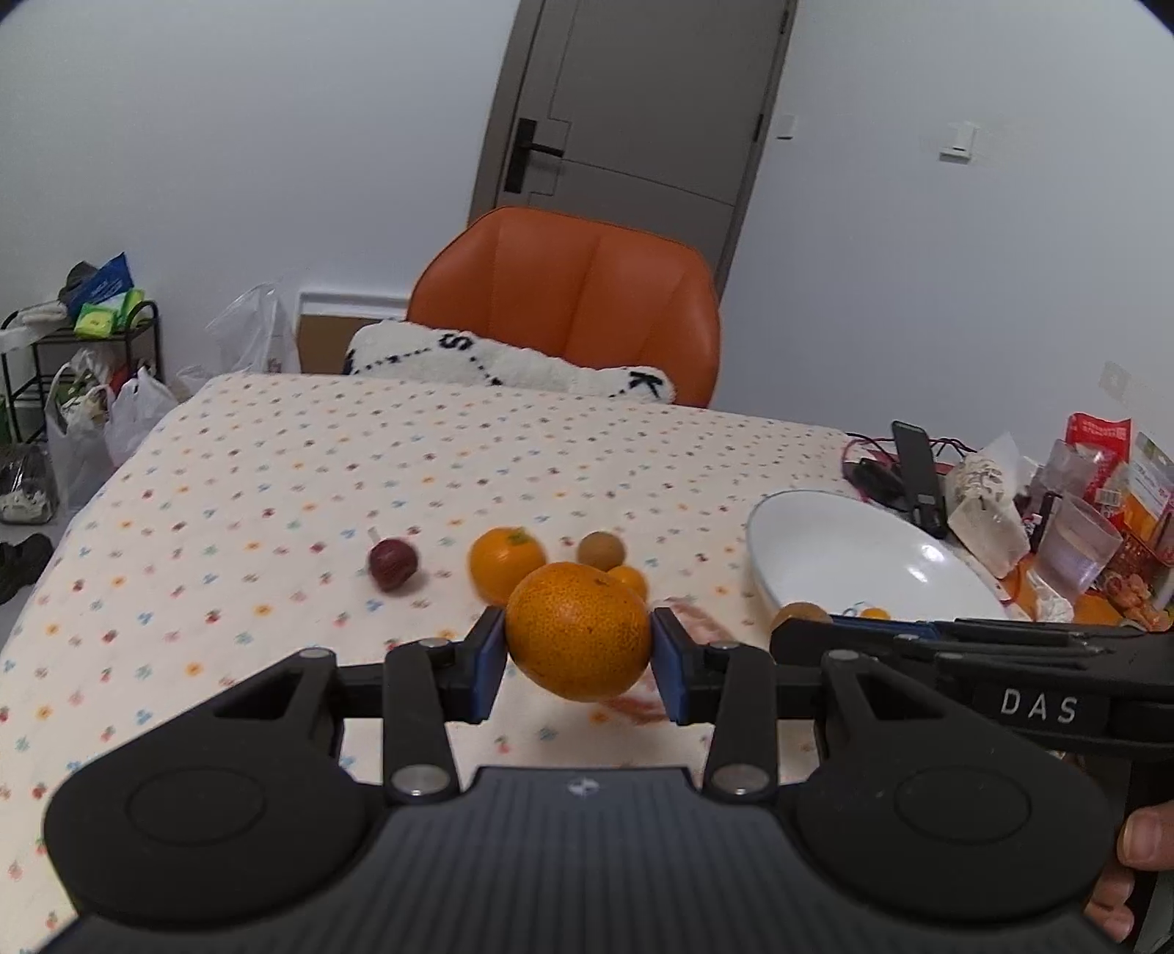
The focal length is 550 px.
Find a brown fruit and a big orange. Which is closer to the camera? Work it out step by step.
Brown fruit: at (601, 551), depth: about 29.4 cm
Big orange: at (577, 627), depth: about 13.5 cm
Compare the depths: 13.5 < 29.4
Answer: big orange
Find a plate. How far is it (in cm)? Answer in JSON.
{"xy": [841, 555], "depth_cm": 35.9}
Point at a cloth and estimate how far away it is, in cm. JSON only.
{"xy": [389, 349], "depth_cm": 72.5}
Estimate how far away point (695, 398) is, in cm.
75.2
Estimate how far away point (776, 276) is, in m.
1.505
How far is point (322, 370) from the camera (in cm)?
150.5
